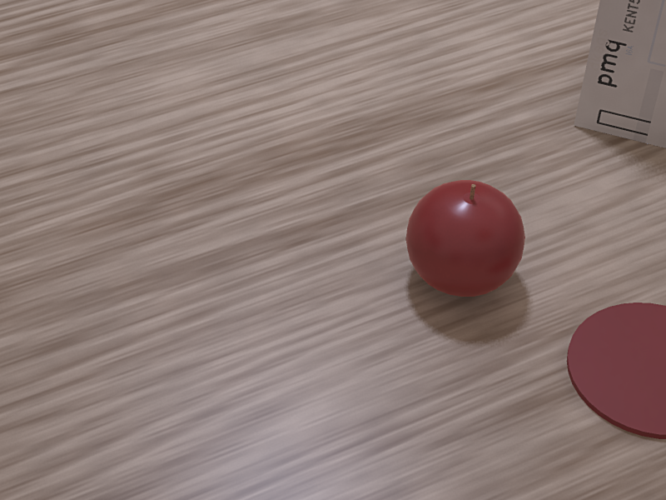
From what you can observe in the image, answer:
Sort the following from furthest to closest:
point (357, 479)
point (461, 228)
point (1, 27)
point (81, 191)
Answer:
point (1, 27) > point (81, 191) > point (461, 228) > point (357, 479)

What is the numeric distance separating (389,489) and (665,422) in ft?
0.55

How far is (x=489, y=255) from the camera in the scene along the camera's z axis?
2.961 ft

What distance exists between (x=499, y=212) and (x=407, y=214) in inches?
3.90

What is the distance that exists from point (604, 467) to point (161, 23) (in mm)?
479

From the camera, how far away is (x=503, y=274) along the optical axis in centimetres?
91.6

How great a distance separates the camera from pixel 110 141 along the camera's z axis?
103.1cm

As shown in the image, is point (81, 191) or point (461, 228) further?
point (81, 191)

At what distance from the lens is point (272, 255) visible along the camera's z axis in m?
0.96

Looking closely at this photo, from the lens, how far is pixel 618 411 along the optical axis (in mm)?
882

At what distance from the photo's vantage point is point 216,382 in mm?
887

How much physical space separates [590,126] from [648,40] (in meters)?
0.08

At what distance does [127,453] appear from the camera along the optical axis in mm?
847

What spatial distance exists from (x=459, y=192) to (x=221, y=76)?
0.807 feet

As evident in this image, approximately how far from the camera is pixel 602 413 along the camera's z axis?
0.88 meters

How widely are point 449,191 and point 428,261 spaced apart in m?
0.04

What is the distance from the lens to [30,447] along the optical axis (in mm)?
847

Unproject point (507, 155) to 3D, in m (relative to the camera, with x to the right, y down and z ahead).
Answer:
(0.118, -0.064, 1.041)

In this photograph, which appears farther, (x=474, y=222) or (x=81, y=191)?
(x=81, y=191)

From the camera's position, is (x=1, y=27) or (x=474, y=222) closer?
(x=474, y=222)

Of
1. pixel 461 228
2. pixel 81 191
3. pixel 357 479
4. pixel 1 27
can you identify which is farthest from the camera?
pixel 1 27

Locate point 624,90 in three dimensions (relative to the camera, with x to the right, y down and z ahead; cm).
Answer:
(19.5, -10.7, 103.3)

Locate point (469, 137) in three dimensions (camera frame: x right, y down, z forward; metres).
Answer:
(0.093, -0.077, 1.053)
